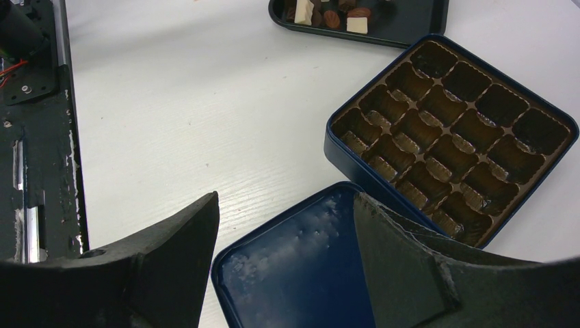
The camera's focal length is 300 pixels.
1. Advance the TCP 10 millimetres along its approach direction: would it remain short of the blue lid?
Yes
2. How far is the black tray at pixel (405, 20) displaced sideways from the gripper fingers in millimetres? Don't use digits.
Right: one hundred sixty-eight millimetres
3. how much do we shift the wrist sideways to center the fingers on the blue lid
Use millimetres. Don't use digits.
Right: two millimetres
